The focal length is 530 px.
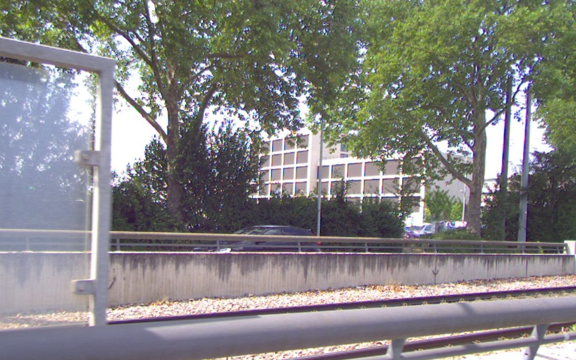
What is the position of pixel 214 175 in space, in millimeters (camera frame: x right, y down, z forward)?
(-3394, -193, 24266)

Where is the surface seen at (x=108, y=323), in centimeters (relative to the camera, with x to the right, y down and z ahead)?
(-290, 222, 813)

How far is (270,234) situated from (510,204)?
2876 centimetres

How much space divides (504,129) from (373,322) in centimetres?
3236

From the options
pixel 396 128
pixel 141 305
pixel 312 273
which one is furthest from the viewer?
pixel 396 128

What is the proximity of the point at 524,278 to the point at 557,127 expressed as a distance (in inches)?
1300

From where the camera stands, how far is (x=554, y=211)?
40.6 m

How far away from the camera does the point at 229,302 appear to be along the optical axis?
34.6 feet

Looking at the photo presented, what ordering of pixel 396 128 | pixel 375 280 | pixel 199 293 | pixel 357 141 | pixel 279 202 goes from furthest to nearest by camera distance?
1. pixel 357 141
2. pixel 396 128
3. pixel 279 202
4. pixel 375 280
5. pixel 199 293

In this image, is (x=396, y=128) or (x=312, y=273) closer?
(x=312, y=273)

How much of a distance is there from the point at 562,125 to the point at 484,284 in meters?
35.4

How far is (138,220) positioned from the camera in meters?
21.4

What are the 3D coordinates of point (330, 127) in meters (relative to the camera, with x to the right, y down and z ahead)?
(2.72, -3.31, 37.35)

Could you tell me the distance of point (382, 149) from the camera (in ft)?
110

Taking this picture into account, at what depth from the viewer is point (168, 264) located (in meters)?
10.9

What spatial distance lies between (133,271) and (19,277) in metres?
9.08

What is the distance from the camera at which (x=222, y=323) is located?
8.85 m

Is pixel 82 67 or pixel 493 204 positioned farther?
pixel 493 204

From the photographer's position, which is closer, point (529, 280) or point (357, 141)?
point (529, 280)

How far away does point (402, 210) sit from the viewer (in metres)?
31.3

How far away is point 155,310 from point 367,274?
6938 millimetres

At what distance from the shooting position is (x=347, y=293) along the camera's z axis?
491 inches

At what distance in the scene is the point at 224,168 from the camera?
23.0m
